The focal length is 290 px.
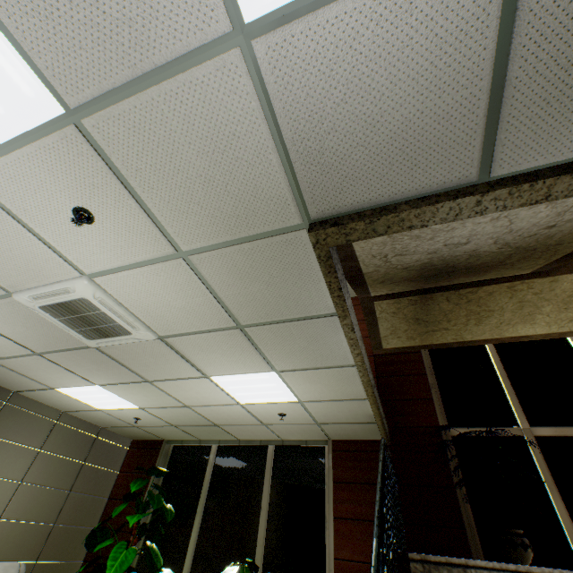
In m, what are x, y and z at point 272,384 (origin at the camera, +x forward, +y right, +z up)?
(3.87, -0.19, -1.32)

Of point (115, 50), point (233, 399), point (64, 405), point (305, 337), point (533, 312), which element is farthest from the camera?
point (64, 405)

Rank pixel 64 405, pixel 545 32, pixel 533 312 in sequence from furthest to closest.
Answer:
pixel 64 405 > pixel 533 312 > pixel 545 32

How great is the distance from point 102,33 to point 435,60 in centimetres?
143

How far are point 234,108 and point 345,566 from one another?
607 centimetres

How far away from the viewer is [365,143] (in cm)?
148

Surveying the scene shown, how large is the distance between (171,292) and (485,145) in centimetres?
244

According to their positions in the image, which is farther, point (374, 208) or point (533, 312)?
point (533, 312)

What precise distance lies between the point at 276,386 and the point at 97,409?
13.0 ft

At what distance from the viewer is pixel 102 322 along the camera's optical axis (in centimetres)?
294

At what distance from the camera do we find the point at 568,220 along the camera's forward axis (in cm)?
224

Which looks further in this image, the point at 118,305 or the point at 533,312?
the point at 533,312

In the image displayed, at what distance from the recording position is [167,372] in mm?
3859

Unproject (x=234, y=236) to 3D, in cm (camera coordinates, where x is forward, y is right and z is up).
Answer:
(202, -37, 35)

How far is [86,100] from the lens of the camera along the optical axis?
1.45 m

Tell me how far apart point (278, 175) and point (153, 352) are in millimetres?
2790

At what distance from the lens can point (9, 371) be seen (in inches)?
171

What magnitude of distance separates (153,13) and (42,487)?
24.3 ft

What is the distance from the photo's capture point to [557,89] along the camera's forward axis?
1.25m

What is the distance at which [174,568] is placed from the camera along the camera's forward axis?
5.25 m

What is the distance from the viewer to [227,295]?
2.51 metres

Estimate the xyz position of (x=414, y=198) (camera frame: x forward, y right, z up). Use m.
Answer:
(1.70, 0.76, 0.52)

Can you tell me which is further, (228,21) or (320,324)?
(320,324)
